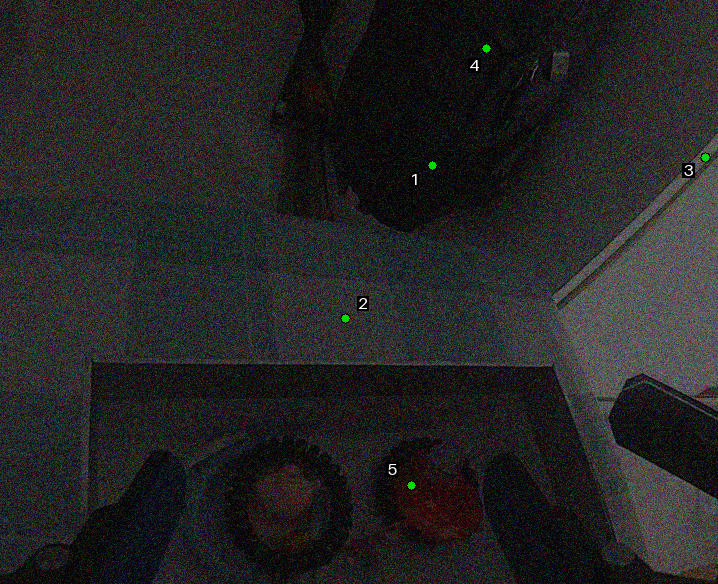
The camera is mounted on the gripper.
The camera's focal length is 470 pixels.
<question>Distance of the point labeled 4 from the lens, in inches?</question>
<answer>around 14.9 inches</answer>
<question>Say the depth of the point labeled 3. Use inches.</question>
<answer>around 12.1 inches</answer>
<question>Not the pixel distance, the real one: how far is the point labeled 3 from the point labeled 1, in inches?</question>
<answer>around 10.8 inches</answer>
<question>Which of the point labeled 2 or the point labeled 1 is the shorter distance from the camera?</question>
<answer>the point labeled 2</answer>
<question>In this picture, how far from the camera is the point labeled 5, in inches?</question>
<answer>around 7.3 inches</answer>
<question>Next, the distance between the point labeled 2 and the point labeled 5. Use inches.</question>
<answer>around 3.8 inches</answer>
